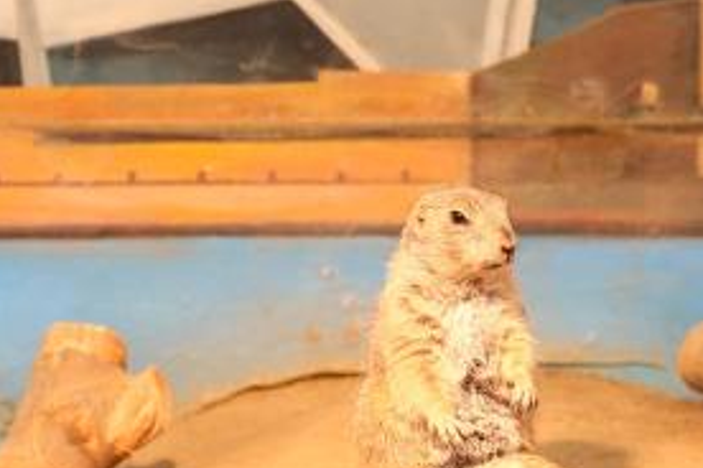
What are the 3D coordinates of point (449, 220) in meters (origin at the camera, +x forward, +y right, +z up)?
(4.59, 0.24, 0.03)

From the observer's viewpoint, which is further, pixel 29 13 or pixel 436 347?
pixel 29 13

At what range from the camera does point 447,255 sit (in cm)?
458

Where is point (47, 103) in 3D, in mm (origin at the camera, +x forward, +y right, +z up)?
(6433, -1036, 445)

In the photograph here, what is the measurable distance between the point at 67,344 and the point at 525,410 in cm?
196

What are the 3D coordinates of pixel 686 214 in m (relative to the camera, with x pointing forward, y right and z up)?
(6.42, 1.15, 0.07)

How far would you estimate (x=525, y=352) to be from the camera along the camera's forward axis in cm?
458

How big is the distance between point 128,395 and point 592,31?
208 cm

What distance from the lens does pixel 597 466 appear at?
520 centimetres

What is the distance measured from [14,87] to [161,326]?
0.95m

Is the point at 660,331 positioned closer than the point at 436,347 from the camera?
No

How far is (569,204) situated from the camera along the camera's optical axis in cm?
646

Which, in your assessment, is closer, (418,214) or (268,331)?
(418,214)

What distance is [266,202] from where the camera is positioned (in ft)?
21.1

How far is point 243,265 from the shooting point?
6429 mm

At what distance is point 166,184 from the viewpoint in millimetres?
6415

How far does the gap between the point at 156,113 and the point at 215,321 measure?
0.74 m

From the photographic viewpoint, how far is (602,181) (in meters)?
6.46

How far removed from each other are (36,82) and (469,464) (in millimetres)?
2626

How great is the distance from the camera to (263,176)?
6.43m

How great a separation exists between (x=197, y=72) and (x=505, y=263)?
7.20 feet
